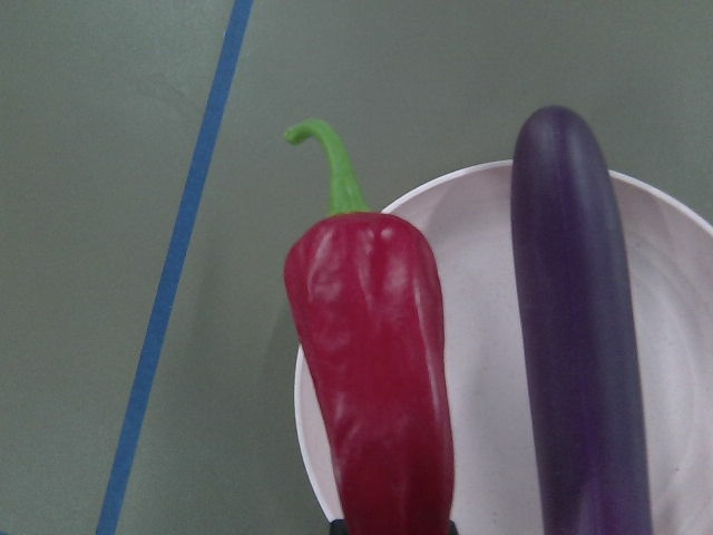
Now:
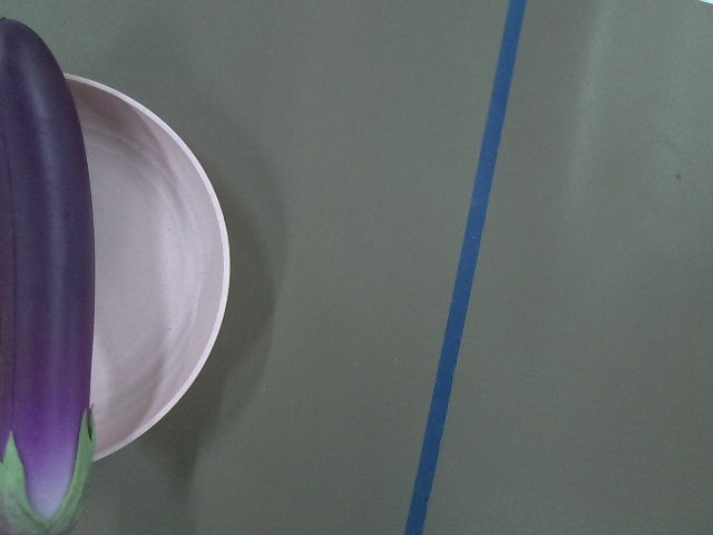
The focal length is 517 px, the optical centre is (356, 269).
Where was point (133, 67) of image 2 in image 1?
[607, 141]
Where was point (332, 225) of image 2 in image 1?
out of view
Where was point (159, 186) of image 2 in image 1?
[658, 289]
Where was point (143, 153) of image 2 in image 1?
[639, 249]
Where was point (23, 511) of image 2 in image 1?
out of view
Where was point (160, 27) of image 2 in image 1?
[639, 90]
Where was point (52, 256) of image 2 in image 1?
[627, 406]
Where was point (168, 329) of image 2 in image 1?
[675, 470]
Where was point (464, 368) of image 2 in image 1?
out of view
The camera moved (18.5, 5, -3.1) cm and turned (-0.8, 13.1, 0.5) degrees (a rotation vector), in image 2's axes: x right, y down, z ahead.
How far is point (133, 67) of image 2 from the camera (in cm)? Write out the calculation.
Match in image 1: (607, 141)
Lens distortion: small
Corrected for the turn = (607, 141) rotated by (0.8, -13.1, -0.5) degrees = (473, 142)
Shift in x = 473 - 133 = 340 px
Pixels from centre = 473 - 356 = 117 px
Depth = (focal length * move right - pixels from centre * move ahead) / shift = (517 * 18.5 - 117 * (-3.1)) / 340 = (9564.5 - (-362.7)) / 340 = 9927.2 / 340 = 29.2 cm
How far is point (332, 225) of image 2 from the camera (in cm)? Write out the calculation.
Match in image 1: out of view, so can't triangulate
Depth ≈ 29.6 cm
